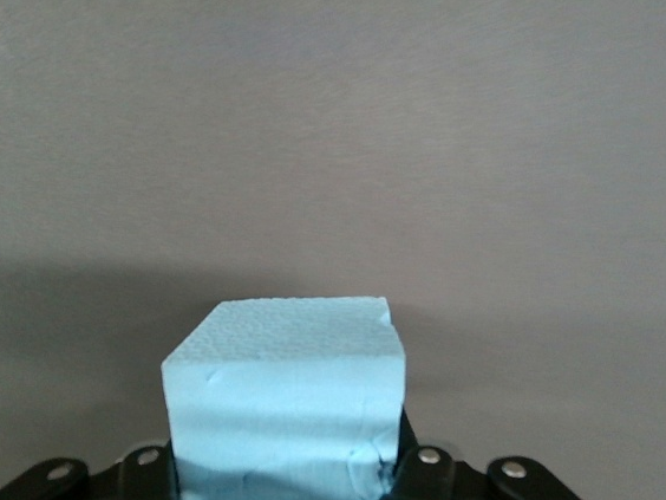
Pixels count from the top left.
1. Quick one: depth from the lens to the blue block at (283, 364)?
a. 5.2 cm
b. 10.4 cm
b
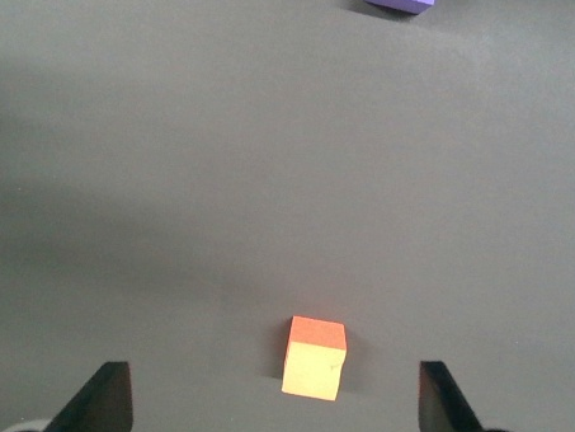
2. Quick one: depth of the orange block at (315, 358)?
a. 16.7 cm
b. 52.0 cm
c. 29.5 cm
b
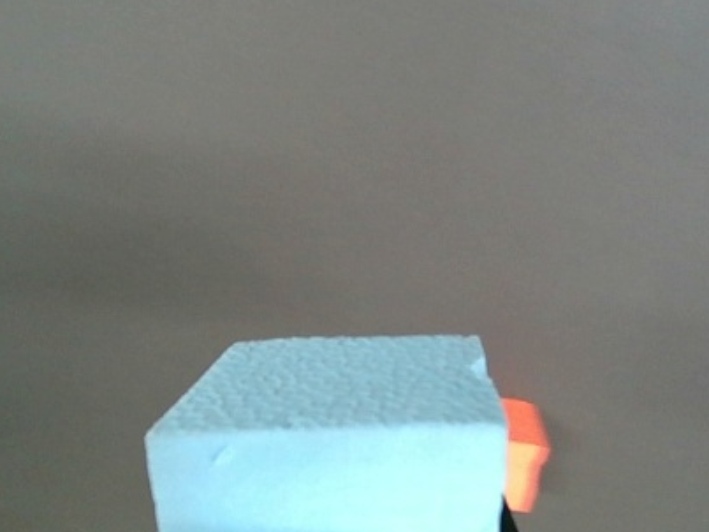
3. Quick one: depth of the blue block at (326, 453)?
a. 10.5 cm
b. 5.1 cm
a
